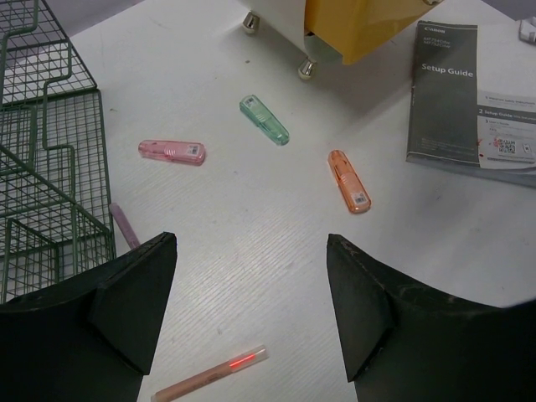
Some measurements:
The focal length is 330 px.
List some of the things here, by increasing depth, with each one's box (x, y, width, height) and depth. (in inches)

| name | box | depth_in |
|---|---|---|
| purple pen | [109, 203, 31, 46] | 15.1 |
| green wire basket | [0, 0, 116, 303] | 15.2 |
| pink utility knife | [138, 140, 68, 26] | 16.2 |
| setup guide booklet | [407, 22, 129, 165] | 17.4 |

